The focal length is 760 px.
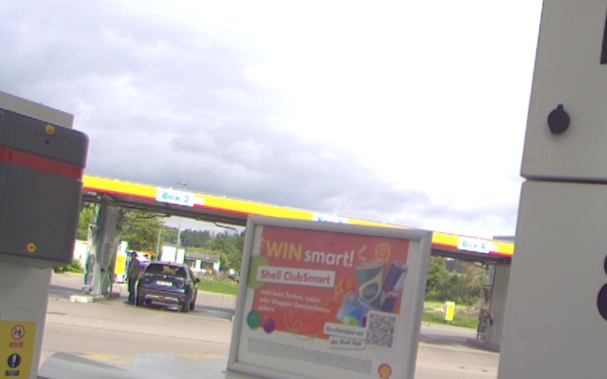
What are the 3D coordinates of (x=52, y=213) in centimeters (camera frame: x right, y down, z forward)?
(-64, 7, 215)

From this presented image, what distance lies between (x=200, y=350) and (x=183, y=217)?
14987mm

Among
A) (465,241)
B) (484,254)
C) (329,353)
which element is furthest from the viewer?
(484,254)

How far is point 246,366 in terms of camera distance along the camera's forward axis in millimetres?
14418

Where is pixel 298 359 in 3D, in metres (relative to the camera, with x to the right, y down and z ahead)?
(-0.10, 3.57, 16.56)

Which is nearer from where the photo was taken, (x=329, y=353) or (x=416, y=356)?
(x=329, y=353)

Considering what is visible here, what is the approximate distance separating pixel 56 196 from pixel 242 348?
15472 mm

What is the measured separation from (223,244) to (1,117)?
3.24 ft

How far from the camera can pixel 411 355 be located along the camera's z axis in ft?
71.4

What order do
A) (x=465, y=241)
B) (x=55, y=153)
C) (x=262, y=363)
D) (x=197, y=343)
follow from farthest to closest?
1. (x=465, y=241)
2. (x=197, y=343)
3. (x=262, y=363)
4. (x=55, y=153)

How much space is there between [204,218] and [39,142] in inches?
1129

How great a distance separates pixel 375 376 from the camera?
1544cm

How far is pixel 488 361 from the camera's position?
22381 mm

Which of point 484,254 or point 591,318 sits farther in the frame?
point 484,254

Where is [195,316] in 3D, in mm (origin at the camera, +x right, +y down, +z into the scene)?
(-3301, 3875, 24421)

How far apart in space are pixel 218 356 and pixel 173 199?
32.7ft

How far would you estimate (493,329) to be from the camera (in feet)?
92.9

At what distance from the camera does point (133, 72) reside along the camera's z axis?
7.27 feet

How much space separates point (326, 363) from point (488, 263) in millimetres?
15547

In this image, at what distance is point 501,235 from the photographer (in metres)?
30.9

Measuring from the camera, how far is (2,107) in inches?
90.8

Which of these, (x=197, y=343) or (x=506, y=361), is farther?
(x=506, y=361)

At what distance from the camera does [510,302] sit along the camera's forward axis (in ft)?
88.6
